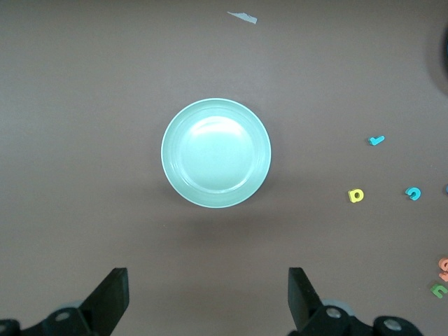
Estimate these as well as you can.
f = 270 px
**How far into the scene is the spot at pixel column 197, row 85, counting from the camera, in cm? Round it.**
50 centimetres

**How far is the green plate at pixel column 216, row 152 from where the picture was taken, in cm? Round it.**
51 centimetres

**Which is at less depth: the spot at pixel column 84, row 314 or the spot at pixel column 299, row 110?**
the spot at pixel column 84, row 314

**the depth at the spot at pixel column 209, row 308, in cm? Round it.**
55 centimetres

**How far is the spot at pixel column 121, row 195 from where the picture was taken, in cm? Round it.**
52 centimetres

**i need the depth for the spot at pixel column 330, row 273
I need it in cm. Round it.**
54 centimetres

